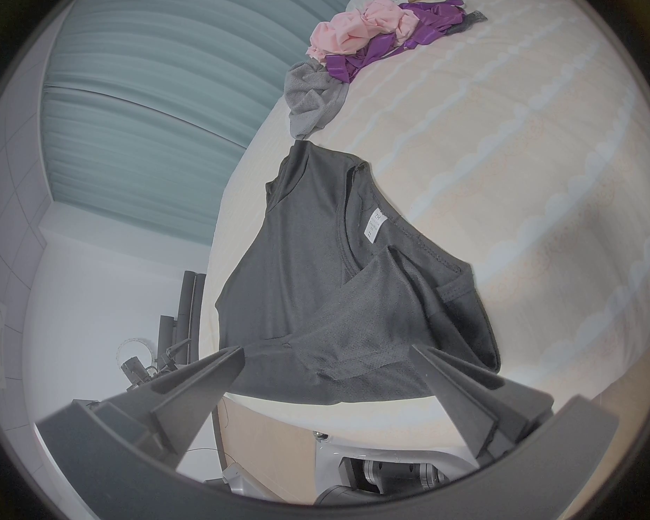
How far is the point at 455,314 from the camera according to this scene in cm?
10.6

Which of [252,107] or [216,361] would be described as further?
[252,107]

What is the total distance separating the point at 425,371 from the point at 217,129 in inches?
72.95

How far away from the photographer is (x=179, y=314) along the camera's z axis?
1.745m

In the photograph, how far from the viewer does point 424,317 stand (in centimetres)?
11.5

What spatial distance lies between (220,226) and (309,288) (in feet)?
3.185

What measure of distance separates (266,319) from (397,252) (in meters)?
0.236

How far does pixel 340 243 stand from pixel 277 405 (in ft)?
0.879

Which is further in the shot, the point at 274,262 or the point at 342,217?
the point at 274,262

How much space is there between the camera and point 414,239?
145 mm

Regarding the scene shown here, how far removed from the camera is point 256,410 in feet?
0.949

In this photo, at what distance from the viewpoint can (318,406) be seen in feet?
0.585

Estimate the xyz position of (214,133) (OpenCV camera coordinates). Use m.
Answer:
(-0.936, -1.080, 1.190)

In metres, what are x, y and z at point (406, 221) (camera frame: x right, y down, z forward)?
(0.074, -0.035, 0.154)

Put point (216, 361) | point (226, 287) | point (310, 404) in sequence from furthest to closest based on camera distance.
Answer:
point (226, 287), point (310, 404), point (216, 361)

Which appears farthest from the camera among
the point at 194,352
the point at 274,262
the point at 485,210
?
the point at 194,352

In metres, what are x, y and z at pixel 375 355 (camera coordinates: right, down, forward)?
(0.041, 0.076, 0.133)

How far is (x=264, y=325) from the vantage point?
288 millimetres

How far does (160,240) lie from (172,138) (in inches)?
56.87

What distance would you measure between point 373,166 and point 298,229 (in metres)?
0.143

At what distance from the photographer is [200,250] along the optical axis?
2.406m

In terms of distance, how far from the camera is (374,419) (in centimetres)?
13.1

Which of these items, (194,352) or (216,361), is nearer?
(216,361)
